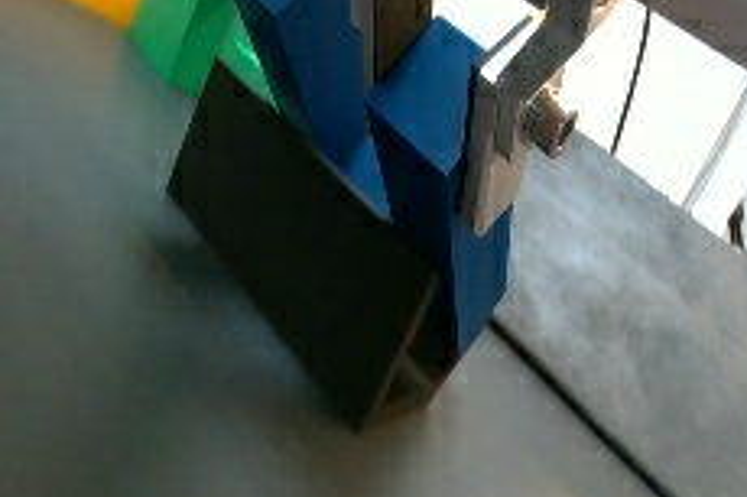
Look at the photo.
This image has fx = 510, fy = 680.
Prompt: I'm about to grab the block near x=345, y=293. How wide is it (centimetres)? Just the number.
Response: 5.4

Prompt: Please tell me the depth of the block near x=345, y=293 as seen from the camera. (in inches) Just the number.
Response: 6.8

